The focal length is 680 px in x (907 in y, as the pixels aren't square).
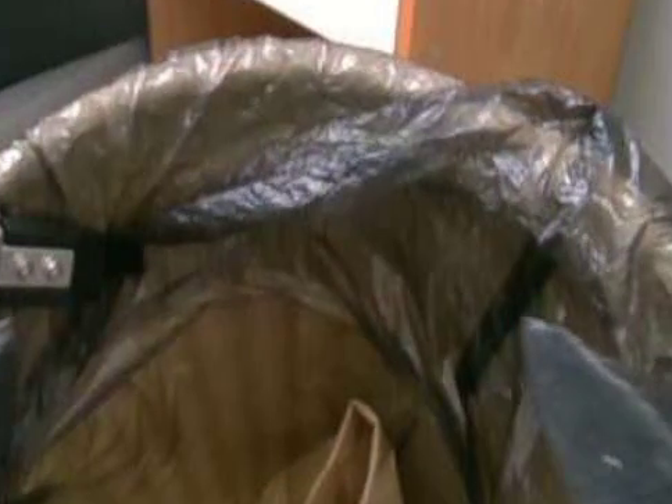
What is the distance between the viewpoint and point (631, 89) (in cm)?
74.7

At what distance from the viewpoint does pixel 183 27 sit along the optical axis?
801mm

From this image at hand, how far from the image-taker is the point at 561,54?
63.9 cm

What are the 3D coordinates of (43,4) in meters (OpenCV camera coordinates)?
(-0.313, -0.200, 0.699)

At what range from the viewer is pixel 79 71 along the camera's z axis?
745mm

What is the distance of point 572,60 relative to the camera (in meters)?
0.652

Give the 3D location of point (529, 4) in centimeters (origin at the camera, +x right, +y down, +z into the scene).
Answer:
(14.6, -14.3, 57.9)

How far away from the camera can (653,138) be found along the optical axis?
745mm

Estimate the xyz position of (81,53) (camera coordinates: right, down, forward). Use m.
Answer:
(-0.291, -0.171, 0.749)

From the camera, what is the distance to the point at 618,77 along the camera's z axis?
0.746m

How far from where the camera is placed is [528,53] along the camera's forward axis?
60.1 cm

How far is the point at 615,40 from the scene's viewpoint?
2.273 feet
